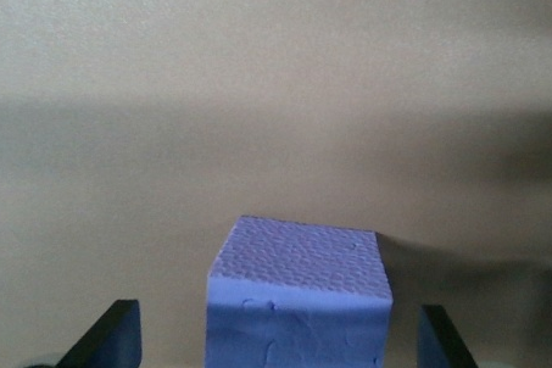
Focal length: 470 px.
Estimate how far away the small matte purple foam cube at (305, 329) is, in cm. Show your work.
Physical size ≈ 5.6 cm
Endpoints: (207, 325), (386, 333)
Apparent size = sqrt((386 - 207)^2 + (333 - 325)^2) = 179 px
Depth = focal length * physical size / apparent size = 470 * 5.6 / 179 = 14.7 cm
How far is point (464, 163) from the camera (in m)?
0.197
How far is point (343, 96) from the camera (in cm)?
19.3
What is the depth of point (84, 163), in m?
0.202
